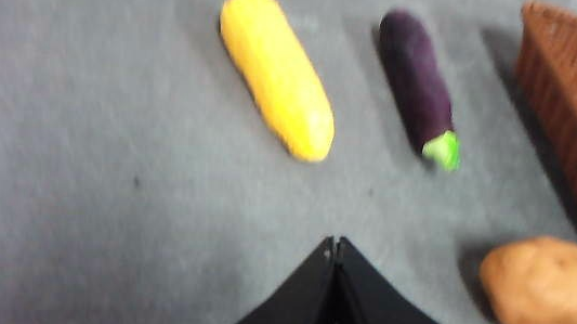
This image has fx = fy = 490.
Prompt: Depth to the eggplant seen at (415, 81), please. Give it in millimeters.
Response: 380

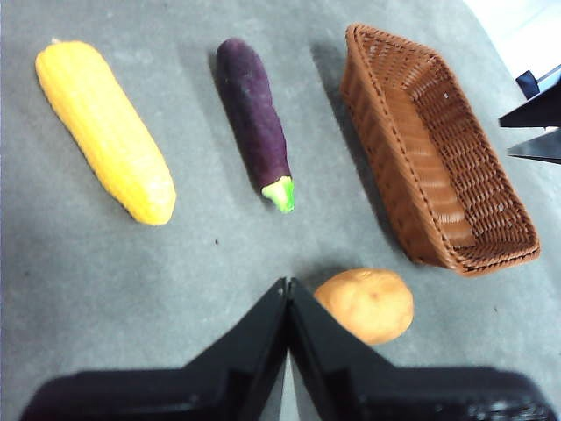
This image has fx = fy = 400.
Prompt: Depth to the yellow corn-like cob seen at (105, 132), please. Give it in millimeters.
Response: 247

